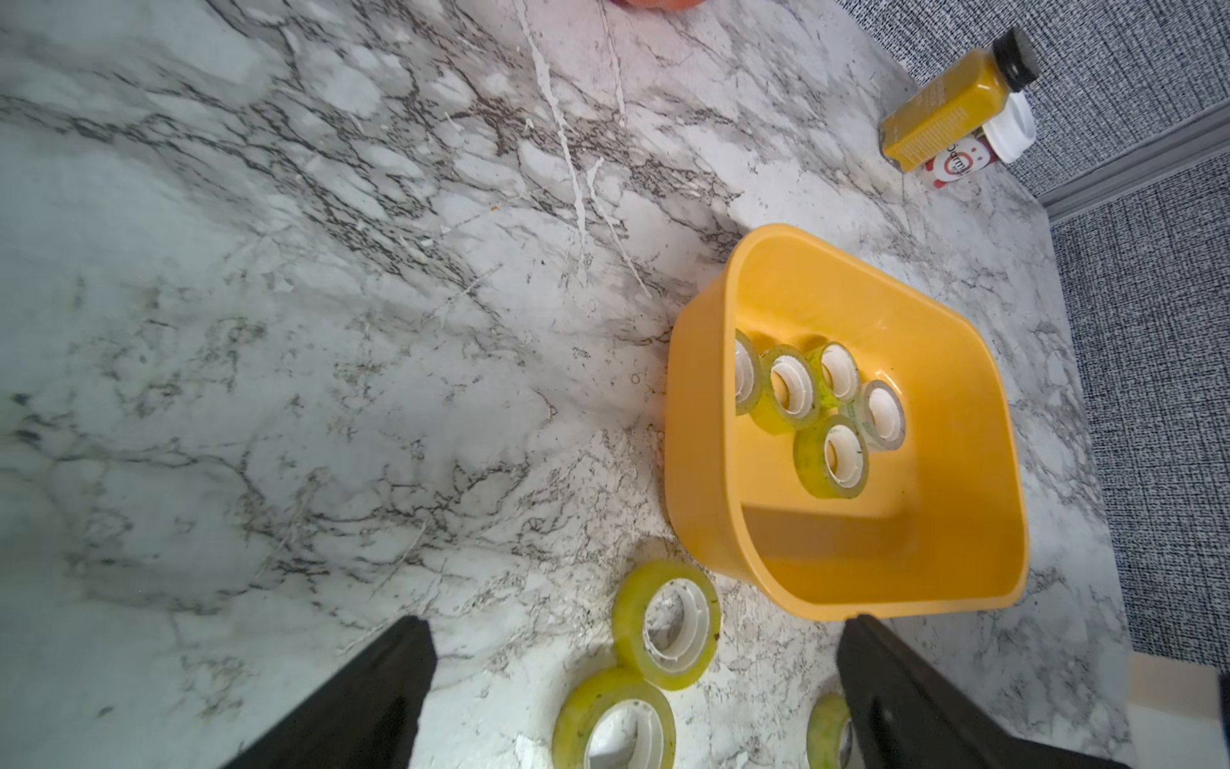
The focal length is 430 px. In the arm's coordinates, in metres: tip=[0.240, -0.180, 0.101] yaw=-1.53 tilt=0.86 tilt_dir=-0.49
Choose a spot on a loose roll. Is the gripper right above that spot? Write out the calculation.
Loose roll: pixel (628, 620)
Going straight down, the gripper lands at: (512, 578)
Gap right in the image: about 0.045 m
Gap up in the image: about -0.016 m
Image right, in the arm's axes = (cos(yaw), sin(yaw)) = (cos(-1.53), sin(-1.53)) = (0.041, -0.999)
Image up, in the arm's axes = (-sin(yaw), cos(yaw)) = (0.999, 0.041)
Move = gap right * image right + gap up * image up = 0.045 * (0.041, -0.999) + (-0.016) * (0.999, 0.041) = (-0.014, -0.046) m
Target = tip + move = (0.240, -0.180) + (-0.014, -0.046) = (0.226, -0.226) m
Length of the move = sqrt((-0.014)^2 + (-0.046)^2) = 0.048 m
Lined up (within 0.02 m)? 0.048 >= 0.02, so no
